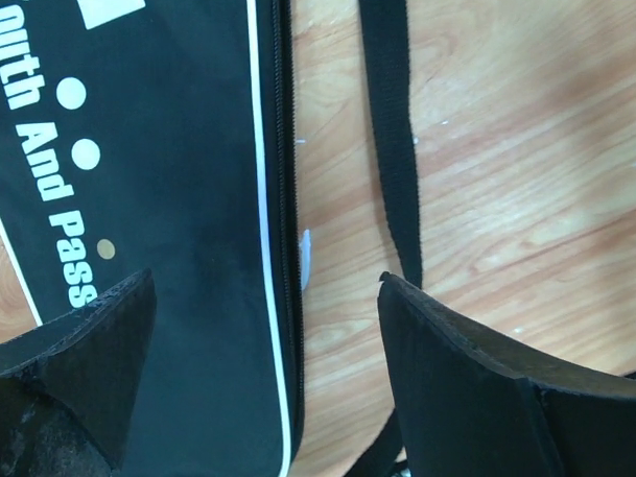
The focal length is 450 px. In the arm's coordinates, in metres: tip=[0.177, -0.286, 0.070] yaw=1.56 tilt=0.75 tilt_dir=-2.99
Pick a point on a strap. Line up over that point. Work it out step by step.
Strap: pixel (375, 7)
Going straight down, the gripper lands at: (278, 264)
Gap right in the image ≈ 0.035 m
Gap up in the image ≈ 0.102 m
Image right, in the arm's axes = (cos(yaw), sin(yaw)) = (cos(1.56), sin(1.56)) = (0.011, 1.000)
Image up, in the arm's axes = (-sin(yaw), cos(yaw)) = (-1.000, 0.011)
Move = gap right * image right + gap up * image up = 0.035 * (0.011, 1.000) + 0.102 * (-1.000, 0.011) = (-0.102, 0.036) m
Goal = tip + move = (0.177, -0.286) + (-0.102, 0.036) = (0.075, -0.250) m
Distance to move = sqrt((-0.102)^2 + 0.036^2) = 0.108 m
Lined up to begin with (within 0.02 m)? 0.108 >= 0.02, so no
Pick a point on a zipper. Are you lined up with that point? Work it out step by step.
Zipper: pixel (283, 56)
Going straight down, the gripper lands at: (278, 264)
Gap right in the image ≈ -0.001 m
Gap up in the image ≈ 0.082 m
Image right, in the arm's axes = (cos(yaw), sin(yaw)) = (cos(1.56), sin(1.56)) = (0.011, 1.000)
Image up, in the arm's axes = (-sin(yaw), cos(yaw)) = (-1.000, 0.011)
Move = gap right * image right + gap up * image up = -0.001 * (0.011, 1.000) + 0.082 * (-1.000, 0.011) = (-0.082, 0.000) m
Goal = tip + move = (0.177, -0.286) + (-0.082, 0.000) = (0.095, -0.286) m
Distance to move = sqrt((-0.082)^2 + 0.000^2) = 0.082 m
Lined up (within 0.02 m)? 0.082 >= 0.02, so no
